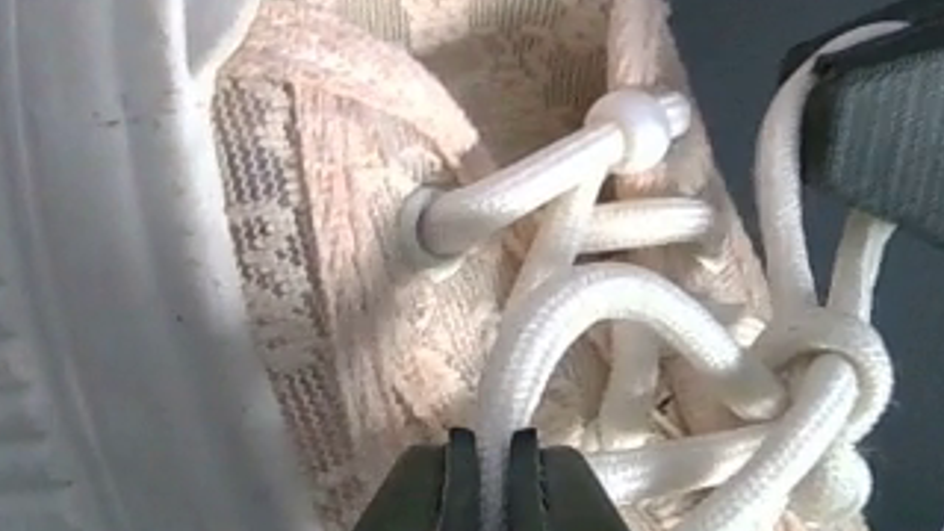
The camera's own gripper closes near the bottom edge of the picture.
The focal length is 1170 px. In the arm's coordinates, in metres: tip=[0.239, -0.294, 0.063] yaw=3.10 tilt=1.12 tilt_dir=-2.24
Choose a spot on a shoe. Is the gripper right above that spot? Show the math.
Shoe: at (258, 7)
Going straight down, the gripper lands at: (103, 513)
Offset right in the image: about -0.023 m, after correcting for the viewing angle (in raw pixels, the point is right of the landing spot)
Offset up in the image: about 0.040 m
Image right, in the arm's axes = (cos(yaw), sin(yaw)) = (cos(3.10), sin(3.10)) = (-0.999, 0.042)
Image up, in the arm's axes = (-sin(yaw), cos(yaw)) = (-0.042, -0.999)
Move = offset right * image right + offset up * image up = -0.023 * (-0.999, 0.042) + 0.040 * (-0.042, -0.999) = (0.021, -0.041) m
New position = tip + move = (0.239, -0.294) + (0.021, -0.041) = (0.260, -0.335) m
Distance to move = sqrt(0.021^2 + (-0.041)^2) = 0.046 m
Lined up (within 0.02 m)? 0.046 >= 0.02, so no
